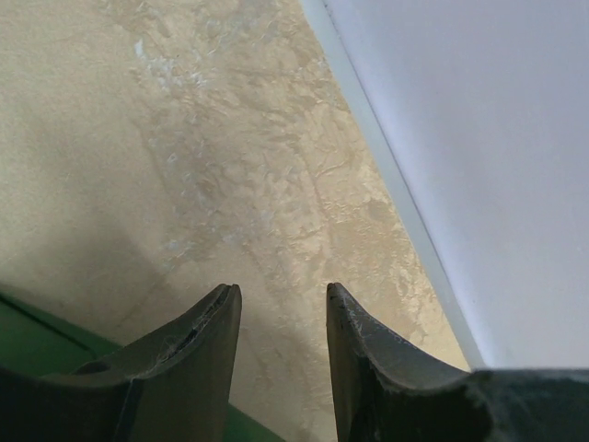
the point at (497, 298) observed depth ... 27.9 centimeters
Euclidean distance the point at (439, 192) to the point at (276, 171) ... 11.8 centimeters
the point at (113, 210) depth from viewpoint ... 16.3 centimeters
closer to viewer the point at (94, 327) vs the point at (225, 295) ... The point at (225, 295)
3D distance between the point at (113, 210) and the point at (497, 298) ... 25.6 centimeters
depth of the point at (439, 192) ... 25.8 centimeters
